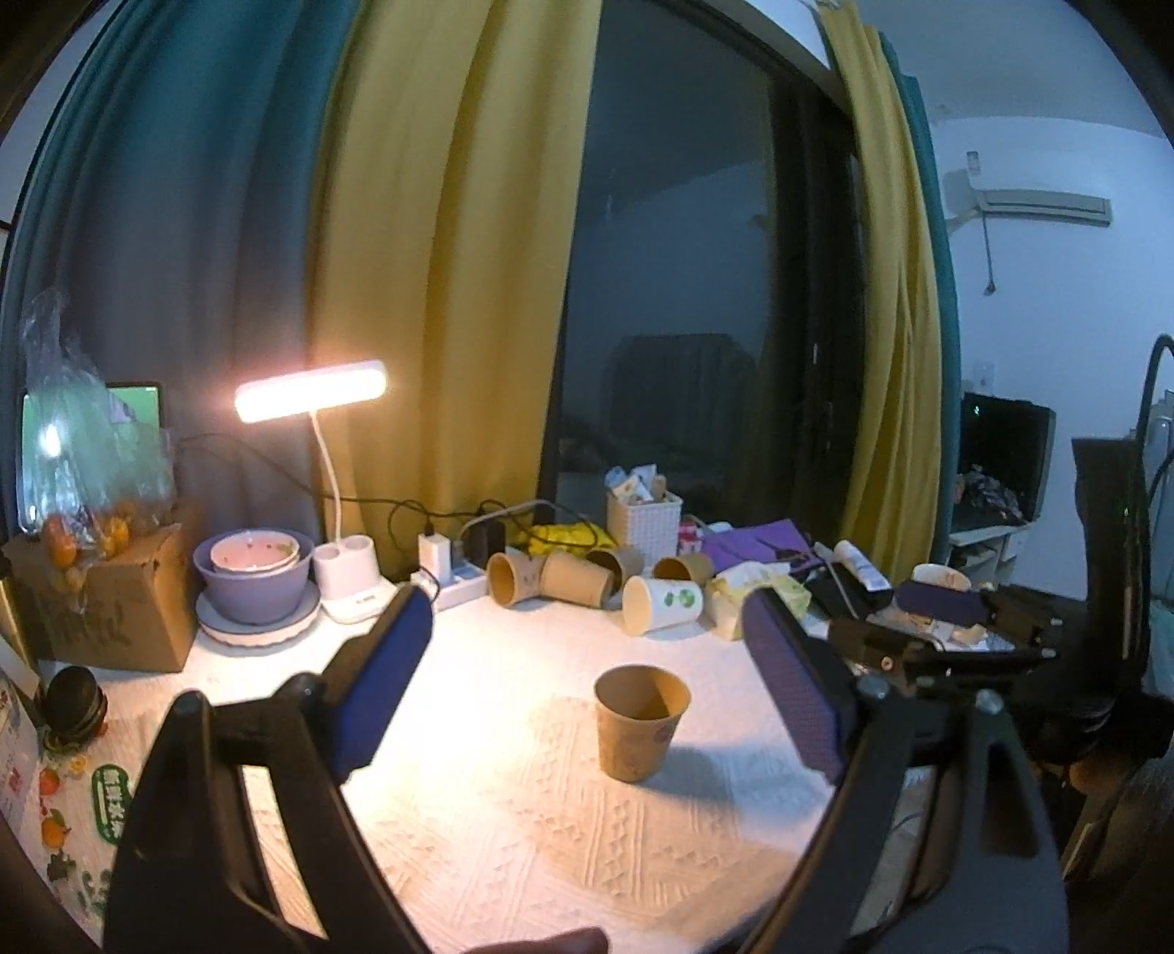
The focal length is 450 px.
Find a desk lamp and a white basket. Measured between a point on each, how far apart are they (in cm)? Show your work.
Desk lamp: pixel (356, 594), depth ≈ 52.7 cm
White basket: pixel (650, 528), depth ≈ 69.5 cm
Offset across the image ≈ 41.2 cm
Depth offset = 69.5 - 52.7 = 16.8 cm
Straight-line distance = √(offset across the image² + depth offset²) = √(41.2² + 16.8²) = 44.5 cm
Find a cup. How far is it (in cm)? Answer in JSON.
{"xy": [642, 704], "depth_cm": 34.1}
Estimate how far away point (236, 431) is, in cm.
46.0
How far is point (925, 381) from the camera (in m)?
0.942
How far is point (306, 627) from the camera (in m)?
0.434
